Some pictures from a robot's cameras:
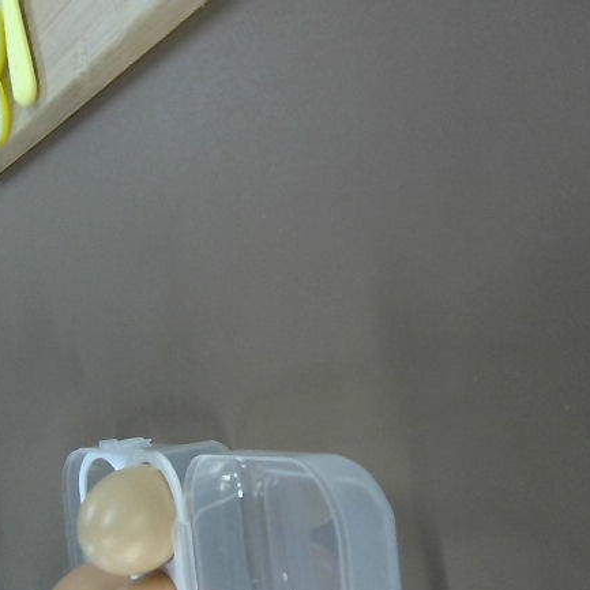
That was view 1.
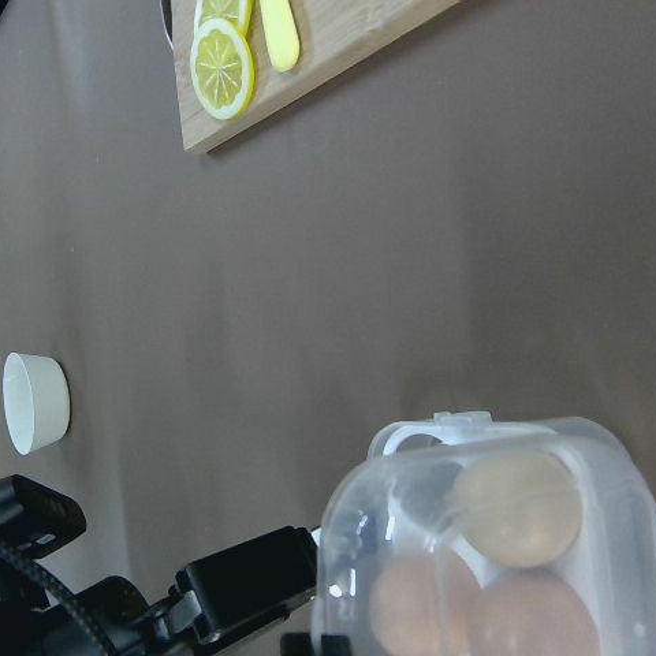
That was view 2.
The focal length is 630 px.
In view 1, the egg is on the left.
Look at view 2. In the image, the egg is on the right.
